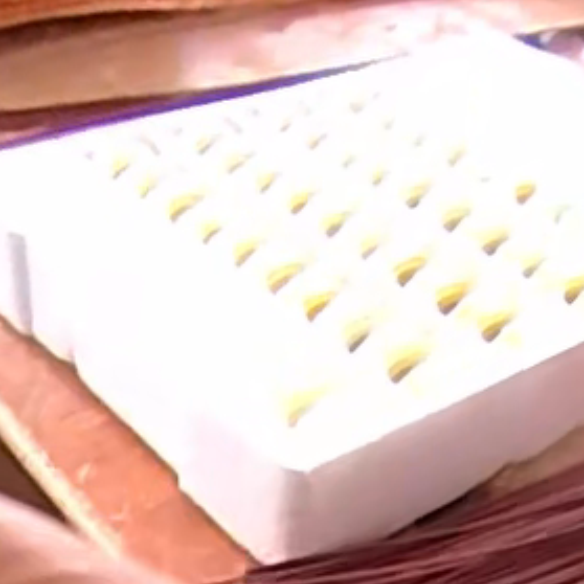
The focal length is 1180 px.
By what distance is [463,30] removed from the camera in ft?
3.133

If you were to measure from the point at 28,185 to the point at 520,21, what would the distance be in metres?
0.598

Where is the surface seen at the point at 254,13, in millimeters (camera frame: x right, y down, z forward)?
(-30, -225, 995)

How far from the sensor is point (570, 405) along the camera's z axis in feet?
1.717

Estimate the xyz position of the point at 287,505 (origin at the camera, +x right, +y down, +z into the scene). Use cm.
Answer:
(-0.2, 8.0, 43.8)

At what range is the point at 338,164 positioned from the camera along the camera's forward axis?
654 millimetres

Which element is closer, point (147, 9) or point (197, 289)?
point (197, 289)

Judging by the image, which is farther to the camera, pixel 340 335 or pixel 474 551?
pixel 340 335

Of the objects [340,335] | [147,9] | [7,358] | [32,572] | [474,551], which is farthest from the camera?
[147,9]

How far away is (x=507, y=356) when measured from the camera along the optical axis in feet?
1.737

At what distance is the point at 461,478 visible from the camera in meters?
0.495

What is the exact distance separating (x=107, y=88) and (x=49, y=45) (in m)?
0.100

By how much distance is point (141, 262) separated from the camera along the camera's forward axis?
2.056 ft

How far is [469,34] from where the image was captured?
0.941m

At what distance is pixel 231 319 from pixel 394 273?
0.083 metres

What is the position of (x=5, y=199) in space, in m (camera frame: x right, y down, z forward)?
(-0.156, -0.049, 0.659)

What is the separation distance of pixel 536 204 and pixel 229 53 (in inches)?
16.71

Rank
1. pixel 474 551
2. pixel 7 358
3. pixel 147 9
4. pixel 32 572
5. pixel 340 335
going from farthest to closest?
1. pixel 147 9
2. pixel 7 358
3. pixel 340 335
4. pixel 474 551
5. pixel 32 572

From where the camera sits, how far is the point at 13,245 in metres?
0.584

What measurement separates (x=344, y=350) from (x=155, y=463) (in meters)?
0.099

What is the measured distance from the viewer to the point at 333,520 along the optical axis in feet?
1.488

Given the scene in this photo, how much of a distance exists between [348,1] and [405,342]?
0.665 metres
